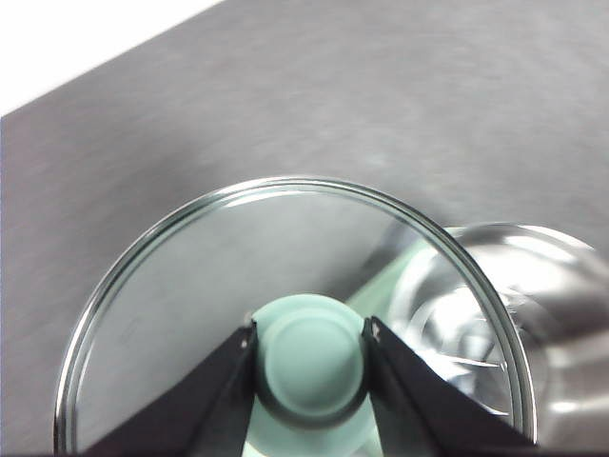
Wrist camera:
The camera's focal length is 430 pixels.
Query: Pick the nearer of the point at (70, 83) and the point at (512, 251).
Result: The point at (512, 251), by the look of it.
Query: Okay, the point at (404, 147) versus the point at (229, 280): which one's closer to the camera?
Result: The point at (229, 280) is closer.
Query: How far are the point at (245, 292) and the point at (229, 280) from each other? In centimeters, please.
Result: Somewhere around 1.9 centimeters.
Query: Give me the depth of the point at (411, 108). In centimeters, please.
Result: About 47.7 centimeters from the camera.
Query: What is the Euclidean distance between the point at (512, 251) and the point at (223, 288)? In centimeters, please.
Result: Looks like 23.6 centimeters.
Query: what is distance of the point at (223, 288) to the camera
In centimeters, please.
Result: It's about 38.4 centimeters away.
